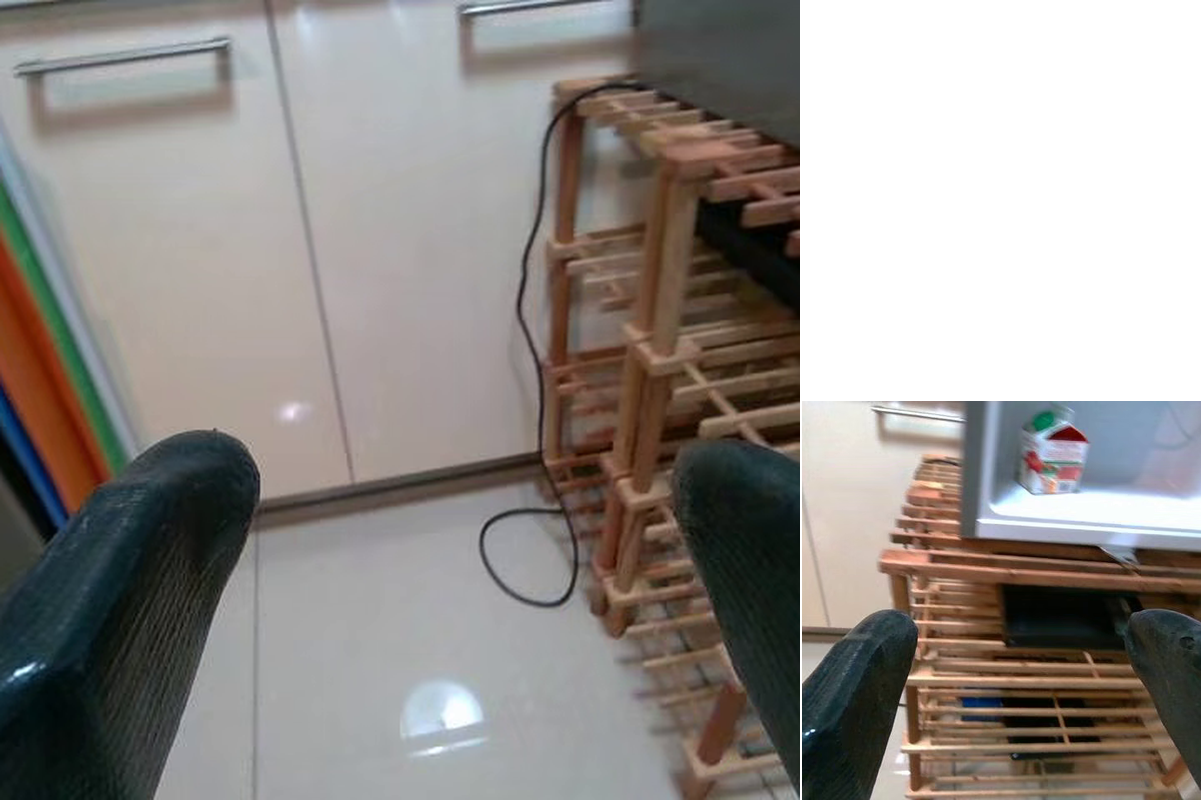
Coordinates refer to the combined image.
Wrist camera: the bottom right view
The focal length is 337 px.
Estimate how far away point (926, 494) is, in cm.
54.7
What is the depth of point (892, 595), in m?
0.400
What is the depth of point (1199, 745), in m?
0.073
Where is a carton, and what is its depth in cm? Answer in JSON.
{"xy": [1053, 450], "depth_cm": 44.7}
